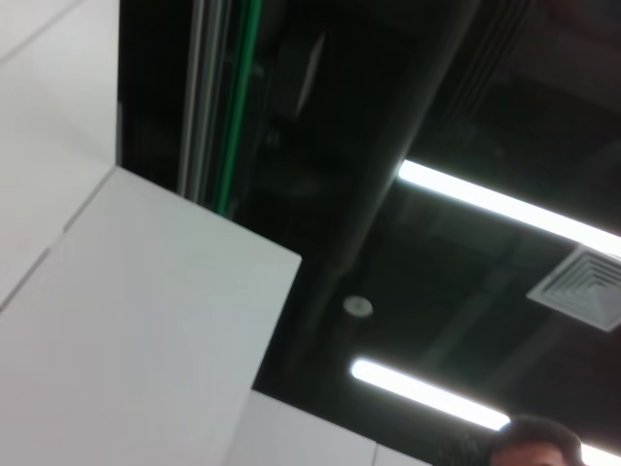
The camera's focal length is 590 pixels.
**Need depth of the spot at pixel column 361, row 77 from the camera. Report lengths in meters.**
Roughly 2.625 m

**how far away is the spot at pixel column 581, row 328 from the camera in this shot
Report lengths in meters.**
Roughly 3.330 m

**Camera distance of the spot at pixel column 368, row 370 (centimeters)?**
Roughly 404.8 cm

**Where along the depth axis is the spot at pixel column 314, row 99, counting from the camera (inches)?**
Roughly 108.7 in

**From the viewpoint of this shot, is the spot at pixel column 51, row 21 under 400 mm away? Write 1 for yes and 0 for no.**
0

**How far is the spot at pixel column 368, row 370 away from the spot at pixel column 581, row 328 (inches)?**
Roughly 54.4 in

